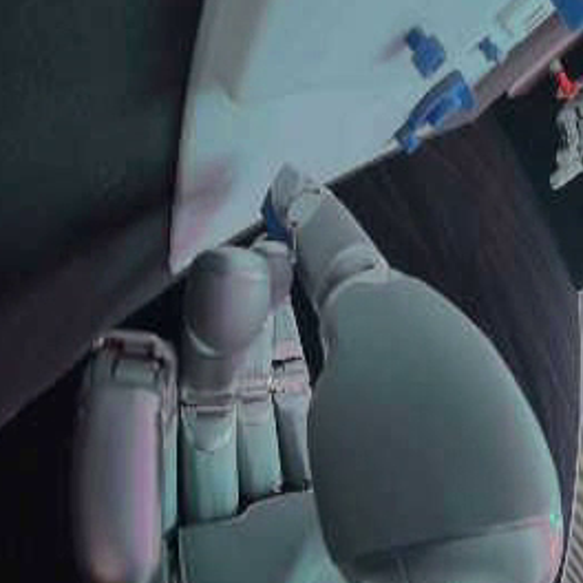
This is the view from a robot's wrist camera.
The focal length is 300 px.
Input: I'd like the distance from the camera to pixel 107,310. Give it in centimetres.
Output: Around 15.0 cm.
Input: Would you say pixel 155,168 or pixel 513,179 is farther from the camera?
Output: Pixel 513,179.
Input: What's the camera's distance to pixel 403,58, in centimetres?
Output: Around 11.6 cm.
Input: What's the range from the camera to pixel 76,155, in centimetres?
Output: Around 7.1 cm.
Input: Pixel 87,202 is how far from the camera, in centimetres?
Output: Around 8.8 cm.
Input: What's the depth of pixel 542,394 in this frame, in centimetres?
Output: Around 104.8 cm.
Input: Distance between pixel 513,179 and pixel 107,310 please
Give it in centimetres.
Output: Around 237.7 cm.
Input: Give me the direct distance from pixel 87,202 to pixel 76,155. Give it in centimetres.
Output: Around 1.9 cm.
